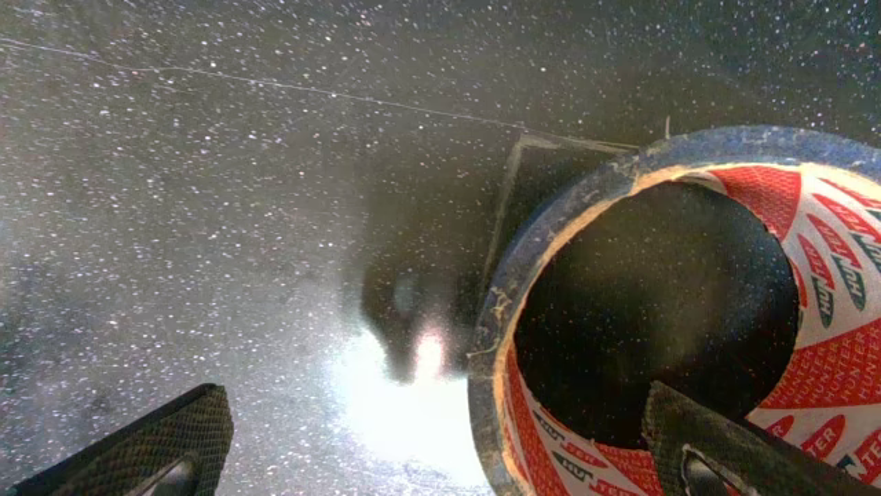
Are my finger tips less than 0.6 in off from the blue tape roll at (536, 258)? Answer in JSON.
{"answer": false}

